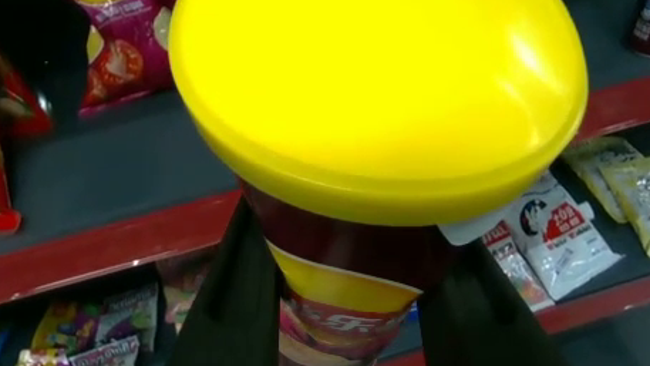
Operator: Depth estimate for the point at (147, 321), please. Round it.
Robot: 0.73 m
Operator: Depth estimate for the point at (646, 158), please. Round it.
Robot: 0.83 m
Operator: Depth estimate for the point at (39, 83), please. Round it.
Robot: 0.52 m
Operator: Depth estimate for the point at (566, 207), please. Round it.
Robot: 0.76 m
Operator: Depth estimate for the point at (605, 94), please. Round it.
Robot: 0.38 m
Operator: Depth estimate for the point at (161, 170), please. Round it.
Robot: 0.38 m
